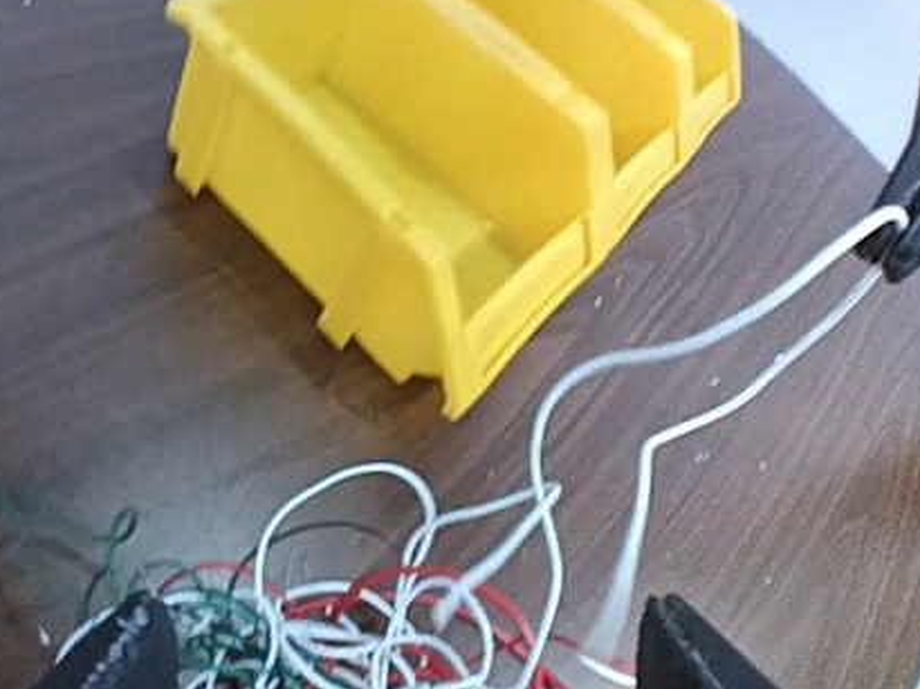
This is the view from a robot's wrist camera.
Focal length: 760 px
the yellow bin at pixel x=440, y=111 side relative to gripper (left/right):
right
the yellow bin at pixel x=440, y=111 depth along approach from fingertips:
11.0 inches
